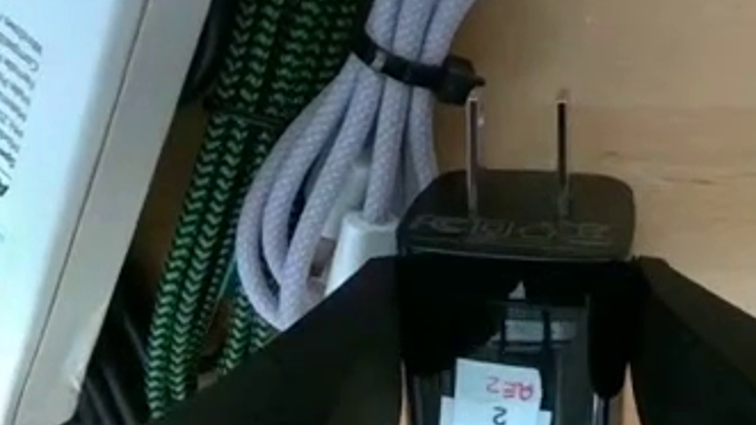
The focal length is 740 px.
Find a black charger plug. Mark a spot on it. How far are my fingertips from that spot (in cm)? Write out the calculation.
Where the fingertips would meet: at (523, 296), depth ≈ 11.0 cm
Black charger plug: at (519, 282), depth ≈ 9.3 cm
Ahead = object depth − fingertip depth = 9.3 − 11.0 = -1.7 cm
Right of the fingertips ≈ -0.2 cm
Down from the fingertips ≈ -0.5 cm
Distance = √(ahead² + right² + down²) = √((-1.7)² + (-0.2)² + (-0.5)²) = 1.8 cm
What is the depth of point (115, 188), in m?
0.105
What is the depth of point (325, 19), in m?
0.112
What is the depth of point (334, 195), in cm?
11.6
